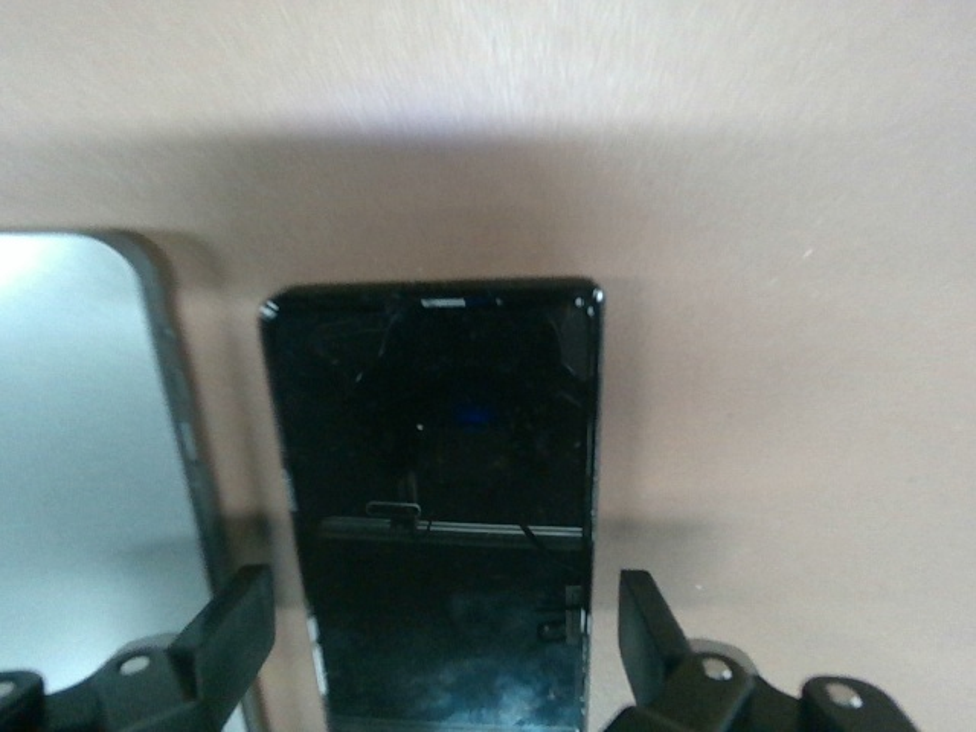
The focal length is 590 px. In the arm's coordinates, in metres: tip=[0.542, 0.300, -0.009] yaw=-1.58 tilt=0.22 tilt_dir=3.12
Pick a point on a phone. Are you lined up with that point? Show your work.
Phone: at (435, 404)
Going straight down, the gripper lands at: (453, 583)
Offset right in the picture ≈ 0.000 m
Offset up in the picture ≈ 0.063 m
Picture right, in the arm's axes = (cos(yaw), sin(yaw)) = (cos(-1.58), sin(-1.58)) = (-0.009, -1.000)
Picture up, in the arm's axes = (-sin(yaw), cos(yaw)) = (1.000, -0.009)
Move = offset right * picture right + offset up * picture up = 0.000 * (-0.009, -1.000) + 0.063 * (1.000, -0.009) = (0.063, -0.001) m
Target = tip + move = (0.542, 0.300) + (0.063, -0.001) = (0.605, 0.299) m
Length of the move = sqrt(0.063^2 + (-0.001)^2) = 0.063 m
Lined up (within 0.02 m)? 0.063 >= 0.02, so no
